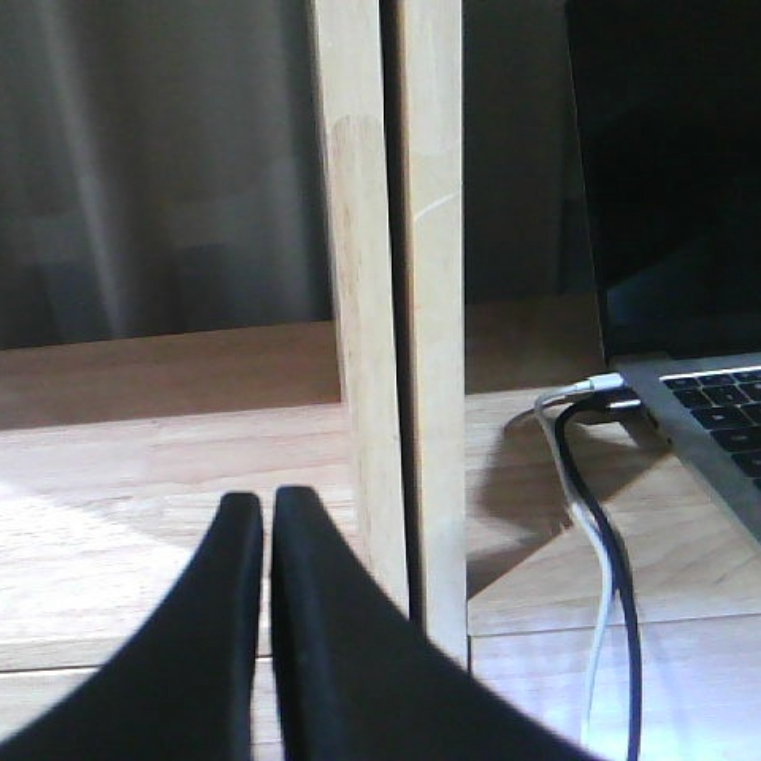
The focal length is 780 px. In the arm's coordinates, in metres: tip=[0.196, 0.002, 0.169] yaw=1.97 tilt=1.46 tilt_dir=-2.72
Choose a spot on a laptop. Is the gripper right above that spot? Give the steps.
Laptop: at (682, 80)
Spot straight below the gripper: below the picture
Error right in the picture ≈ 0.240 m
Error up in the picture ≈ 0.376 m
Picture right, in the arm's axes = (cos(yaw), sin(yaw)) = (cos(1.97), sin(1.97)) = (-0.389, 0.921)
Picture up, in the arm's axes = (-sin(yaw), cos(yaw)) = (-0.921, -0.389)
Move = error right × picture right + error up × picture up = 0.240 × (-0.389, 0.921) + 0.376 × (-0.921, -0.389) = (-0.440, 0.075) m
Target = tip + move = (0.196, 0.002) + (-0.440, 0.075) = (-0.244, 0.077) m
Distance to move = √((-0.440)² + 0.075²) = 0.446 m
Lined up (within 0.02 m)? 0.446 ≥ 0.02, so no
